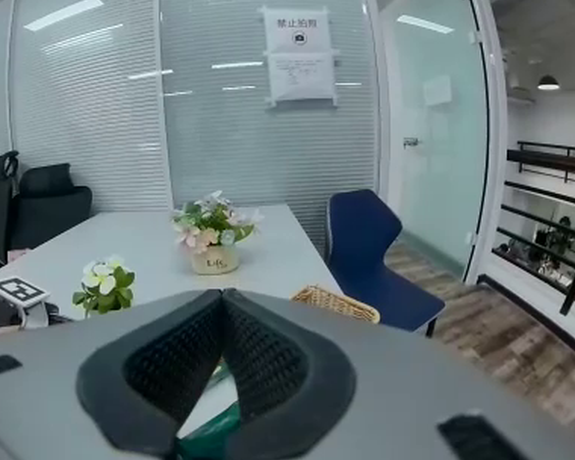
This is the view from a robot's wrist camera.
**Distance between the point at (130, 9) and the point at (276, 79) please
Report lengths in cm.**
84.1 centimeters

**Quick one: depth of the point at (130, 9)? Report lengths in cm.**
60.4 centimeters

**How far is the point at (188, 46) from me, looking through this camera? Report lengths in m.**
0.761 meters

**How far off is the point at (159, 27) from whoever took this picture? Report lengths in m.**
0.685 meters

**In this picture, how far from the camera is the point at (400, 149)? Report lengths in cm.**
215.1 centimeters

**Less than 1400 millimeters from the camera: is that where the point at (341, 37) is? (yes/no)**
yes

